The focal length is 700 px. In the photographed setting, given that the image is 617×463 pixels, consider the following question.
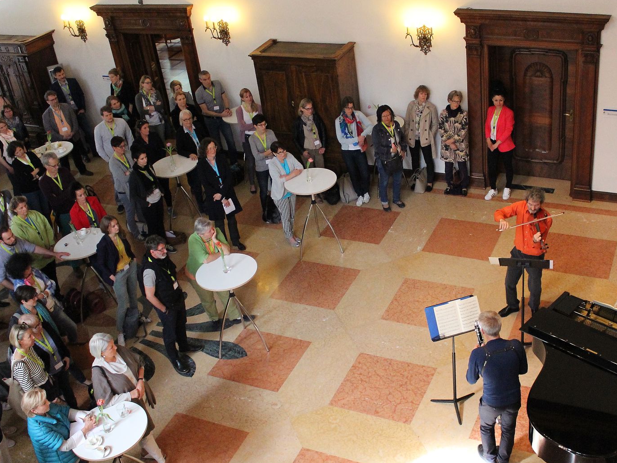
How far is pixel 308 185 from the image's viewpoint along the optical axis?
28.1 feet

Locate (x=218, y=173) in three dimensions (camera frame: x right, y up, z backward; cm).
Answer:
(-110, 71, -866)

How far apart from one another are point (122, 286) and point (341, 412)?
264cm

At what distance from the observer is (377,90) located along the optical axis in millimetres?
10094

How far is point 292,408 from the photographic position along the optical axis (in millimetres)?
6782

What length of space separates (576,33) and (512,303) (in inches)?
136

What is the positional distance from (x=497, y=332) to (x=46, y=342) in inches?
157

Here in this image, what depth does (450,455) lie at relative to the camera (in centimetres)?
604

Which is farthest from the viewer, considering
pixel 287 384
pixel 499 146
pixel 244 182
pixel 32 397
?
pixel 244 182

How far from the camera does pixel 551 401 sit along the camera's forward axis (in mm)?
5172

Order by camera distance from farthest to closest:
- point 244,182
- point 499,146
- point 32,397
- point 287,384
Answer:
point 244,182 > point 499,146 > point 287,384 > point 32,397

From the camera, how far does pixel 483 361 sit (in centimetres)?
521

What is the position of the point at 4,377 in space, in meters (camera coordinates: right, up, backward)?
(-3.07, -1.48, -7.31)

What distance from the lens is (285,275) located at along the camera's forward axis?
8.74 meters

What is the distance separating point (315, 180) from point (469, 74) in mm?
2570

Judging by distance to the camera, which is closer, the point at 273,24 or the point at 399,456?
the point at 399,456

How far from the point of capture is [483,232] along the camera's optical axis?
8.98 metres

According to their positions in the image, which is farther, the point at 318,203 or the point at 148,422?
the point at 318,203

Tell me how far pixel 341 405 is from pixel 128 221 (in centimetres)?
438

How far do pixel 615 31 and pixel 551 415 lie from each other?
512 centimetres

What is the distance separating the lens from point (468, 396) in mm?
6549

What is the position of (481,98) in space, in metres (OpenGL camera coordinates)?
(2.34, 1.80, -9.31)

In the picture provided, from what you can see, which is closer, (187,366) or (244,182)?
(187,366)
